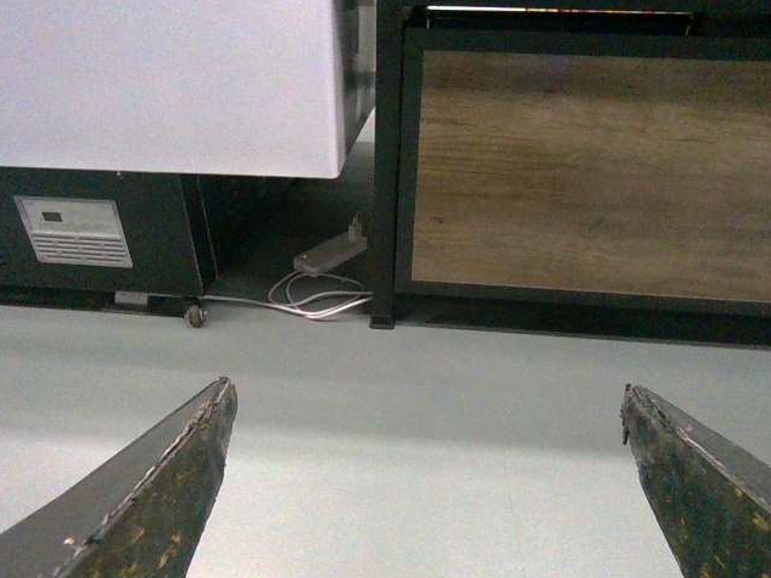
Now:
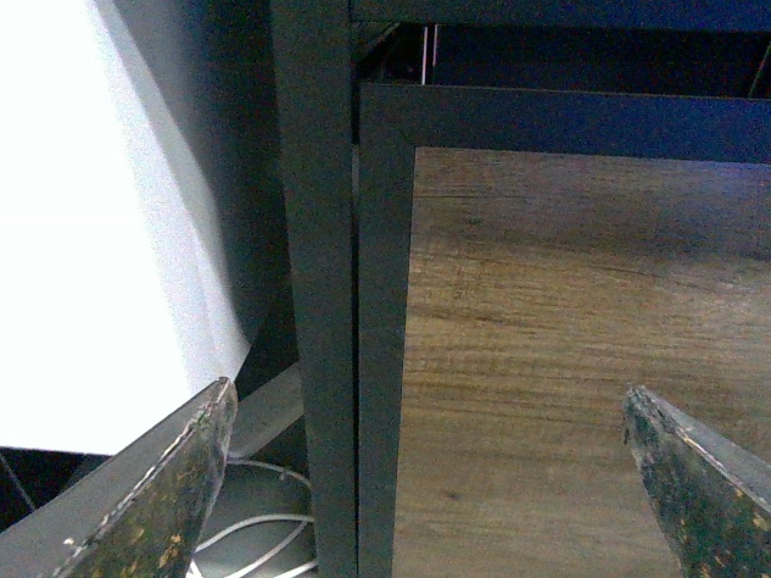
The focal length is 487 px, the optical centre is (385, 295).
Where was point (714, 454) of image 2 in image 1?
on the gripper
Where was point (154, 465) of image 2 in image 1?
on the gripper
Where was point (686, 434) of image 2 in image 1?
on the gripper
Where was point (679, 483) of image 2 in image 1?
on the gripper
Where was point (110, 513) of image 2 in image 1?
on the gripper
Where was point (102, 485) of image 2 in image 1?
on the gripper
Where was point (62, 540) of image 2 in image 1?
on the gripper
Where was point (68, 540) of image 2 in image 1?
on the gripper
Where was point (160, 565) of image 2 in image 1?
on the gripper
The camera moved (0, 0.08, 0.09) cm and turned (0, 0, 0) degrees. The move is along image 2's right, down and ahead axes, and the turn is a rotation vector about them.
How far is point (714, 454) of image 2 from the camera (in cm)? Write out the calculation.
In image 1: it moves with the camera, so can't triangulate
Estimated depth ~ 7.5 cm
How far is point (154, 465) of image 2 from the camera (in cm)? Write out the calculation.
In image 1: it moves with the camera, so can't triangulate
Estimated depth ~ 7.1 cm
